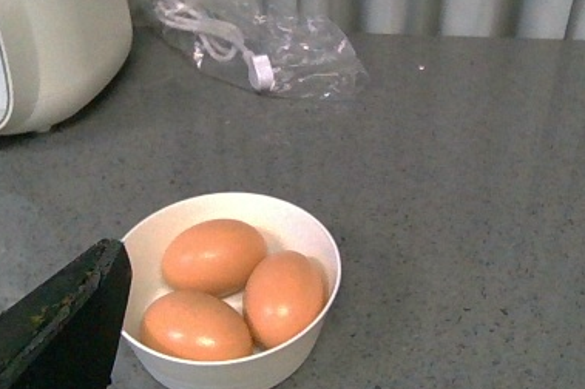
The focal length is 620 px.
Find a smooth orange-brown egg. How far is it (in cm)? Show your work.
Location: (195, 326)
Endpoints: (142, 325), (246, 325)
Size in the image = 246 - 142 = 104 px
Actual size ≈ 4.9 cm
Depth = focal length × actual size / size in the image = 620 × 4.9 / 104 = 29.2 cm
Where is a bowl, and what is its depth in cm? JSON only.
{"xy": [287, 226], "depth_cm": 35.3}
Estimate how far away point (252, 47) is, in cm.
58.7
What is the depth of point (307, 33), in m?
0.573
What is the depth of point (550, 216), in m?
0.421
